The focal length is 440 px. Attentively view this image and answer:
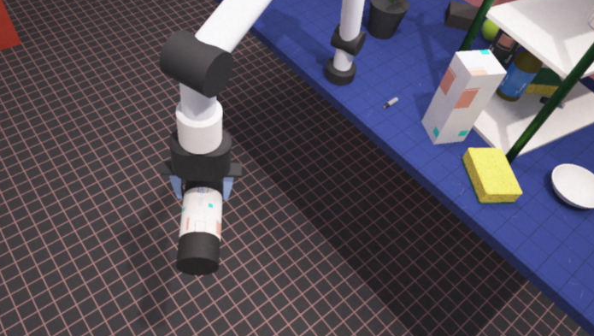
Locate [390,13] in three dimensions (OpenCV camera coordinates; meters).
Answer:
(0.229, -0.382, 1.090)

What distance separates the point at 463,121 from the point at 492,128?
0.405 feet

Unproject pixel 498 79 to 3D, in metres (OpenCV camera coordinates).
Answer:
(0.374, -0.166, 0.834)

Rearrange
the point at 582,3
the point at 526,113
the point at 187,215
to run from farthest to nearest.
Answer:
the point at 526,113
the point at 582,3
the point at 187,215

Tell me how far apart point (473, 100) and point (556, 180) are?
0.841 ft

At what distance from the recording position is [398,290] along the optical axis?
1.680 m

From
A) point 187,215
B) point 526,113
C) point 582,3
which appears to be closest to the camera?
point 187,215

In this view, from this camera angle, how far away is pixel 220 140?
57.2 cm

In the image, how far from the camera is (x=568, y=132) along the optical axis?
1.024m

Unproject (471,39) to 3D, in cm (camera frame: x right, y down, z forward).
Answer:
(36.0, -26.6, 92.3)

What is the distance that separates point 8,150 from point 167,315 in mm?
1025

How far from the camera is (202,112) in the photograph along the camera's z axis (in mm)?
514

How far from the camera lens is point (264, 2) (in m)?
0.506

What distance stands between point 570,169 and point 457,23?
20.08 inches

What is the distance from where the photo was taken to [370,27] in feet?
3.813

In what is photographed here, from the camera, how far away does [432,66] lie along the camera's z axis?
3.695 feet

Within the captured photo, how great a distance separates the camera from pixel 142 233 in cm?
168.7

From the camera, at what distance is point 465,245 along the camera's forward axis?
72.06 inches

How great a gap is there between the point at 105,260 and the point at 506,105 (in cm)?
140.1

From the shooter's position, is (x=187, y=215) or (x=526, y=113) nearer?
(x=187, y=215)

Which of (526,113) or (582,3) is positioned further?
(526,113)

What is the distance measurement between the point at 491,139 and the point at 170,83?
1.649 m
